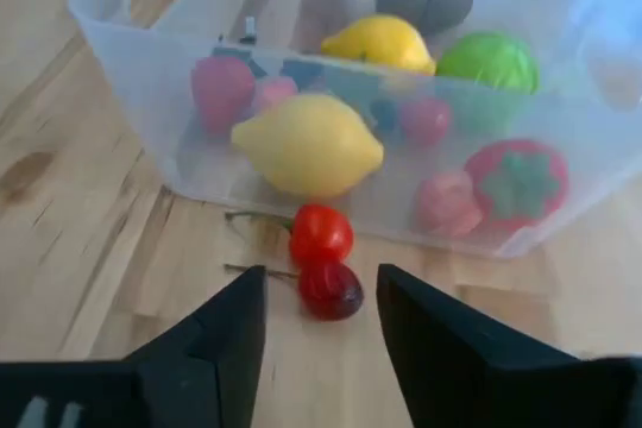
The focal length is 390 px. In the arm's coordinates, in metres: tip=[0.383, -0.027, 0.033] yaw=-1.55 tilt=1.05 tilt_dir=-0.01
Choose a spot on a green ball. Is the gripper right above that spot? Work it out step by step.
Green ball: at (488, 62)
Going straight down, the gripper lands at: (310, 337)
Error right in the image ≈ 0.086 m
Error up in the image ≈ 0.122 m
Image right, in the arm's axes = (cos(yaw), sin(yaw)) = (cos(-1.55), sin(-1.55)) = (0.021, -1.000)
Image up, in the arm's axes = (-sin(yaw), cos(yaw)) = (1.000, 0.021)
Move = error right × image right + error up × image up = 0.086 × (0.021, -1.000) + 0.122 × (1.000, 0.021) = (0.124, -0.083) m
New position = tip + move = (0.383, -0.027) + (0.124, -0.083) = (0.507, -0.110) m
Length of the move = √(0.124² + (-0.083)²) = 0.149 m
Lined up (within 0.02 m)? 0.149 ≥ 0.02, so no
